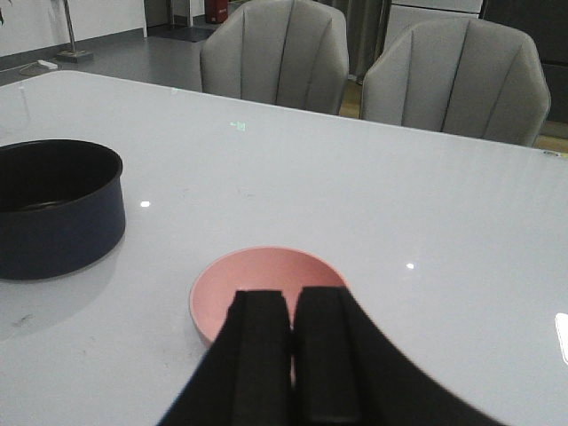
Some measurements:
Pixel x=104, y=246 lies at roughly 47.7 cm from the camera.
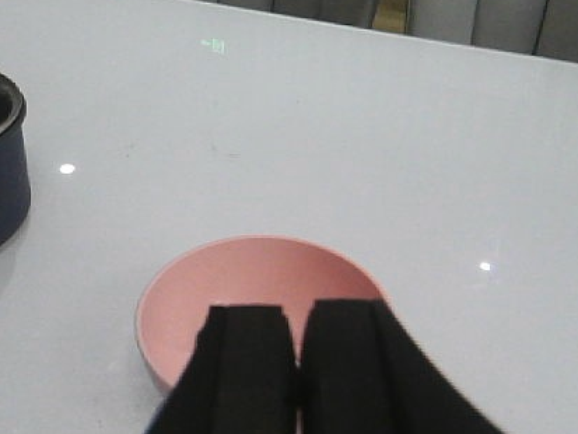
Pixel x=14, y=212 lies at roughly 48.4 cm from the camera.
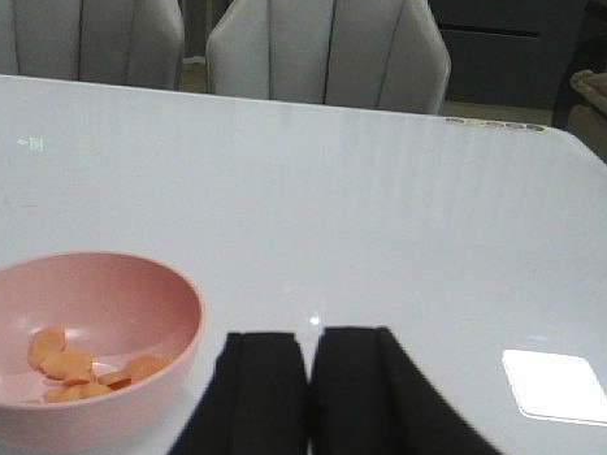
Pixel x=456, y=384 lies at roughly 40.5 cm from the camera.
